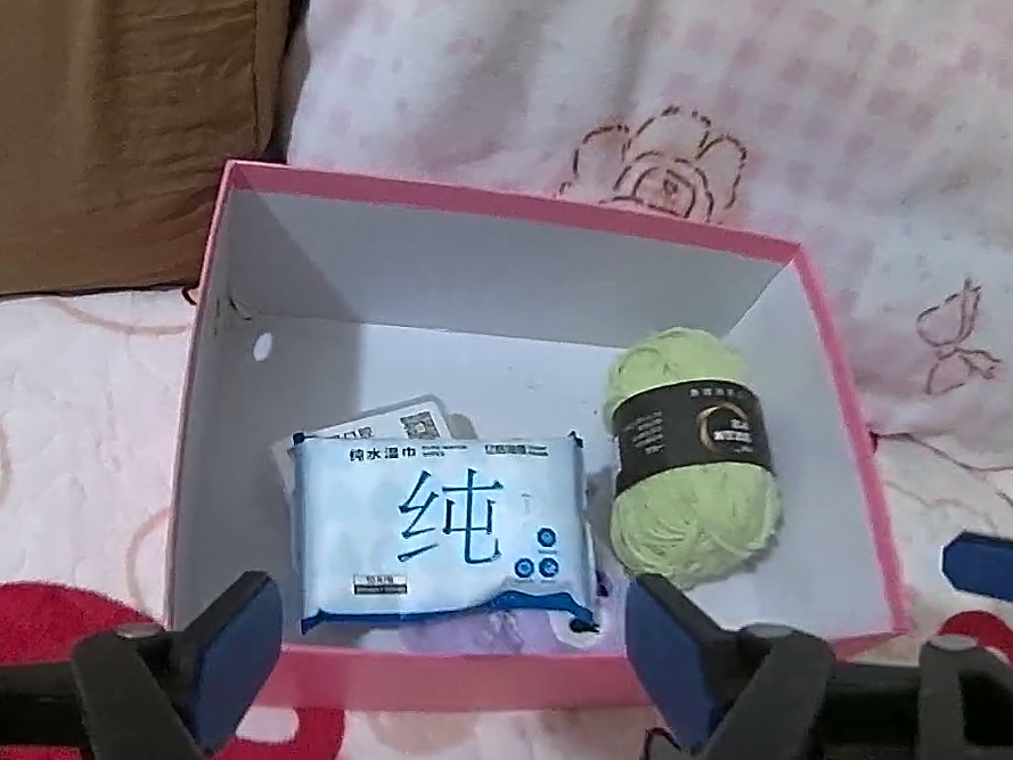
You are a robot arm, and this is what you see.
From the camera's view, to catch the card at (402, 418) before it topples sideways into the green yarn ball at (693, 487), put the support on its right or left side?
Answer: Right.
If the photo were rotated 180 degrees, which side of the card at (402, 418) would the green yarn ball at (693, 487) be on, right or left?
Answer: Left.
